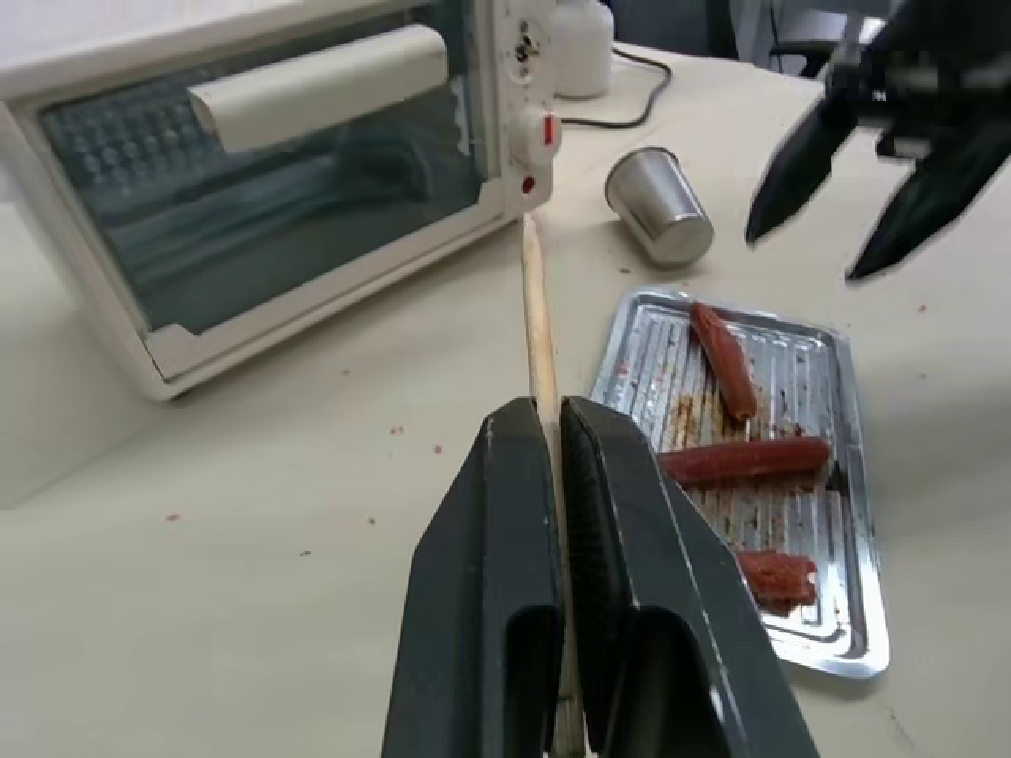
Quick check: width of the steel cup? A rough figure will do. 53 millimeters
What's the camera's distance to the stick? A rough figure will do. 137 millimeters
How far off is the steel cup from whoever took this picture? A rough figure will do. 425 millimeters
